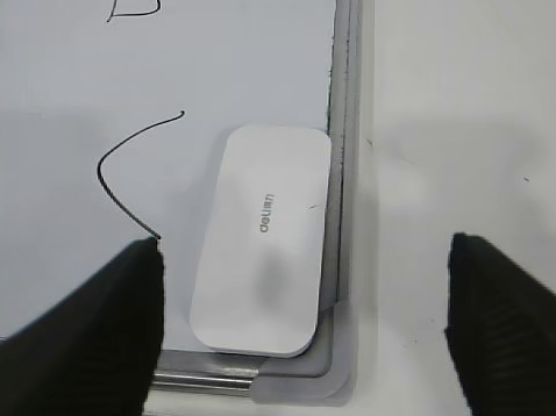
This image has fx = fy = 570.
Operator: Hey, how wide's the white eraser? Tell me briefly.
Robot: Approximately 5.9 cm.
